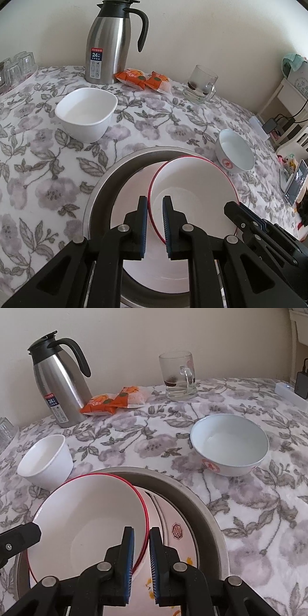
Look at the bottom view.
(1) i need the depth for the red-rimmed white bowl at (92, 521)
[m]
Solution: About 0.169 m.
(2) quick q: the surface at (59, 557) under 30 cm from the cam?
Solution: Yes.
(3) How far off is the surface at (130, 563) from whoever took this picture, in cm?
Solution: The camera is 8.0 cm from the surface at (130, 563).
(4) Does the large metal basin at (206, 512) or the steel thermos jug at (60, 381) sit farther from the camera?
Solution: It's the steel thermos jug.
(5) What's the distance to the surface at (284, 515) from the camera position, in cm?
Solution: Estimated at 18.5 cm.
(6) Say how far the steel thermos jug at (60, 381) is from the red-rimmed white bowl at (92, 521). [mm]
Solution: Estimated: 382 mm.
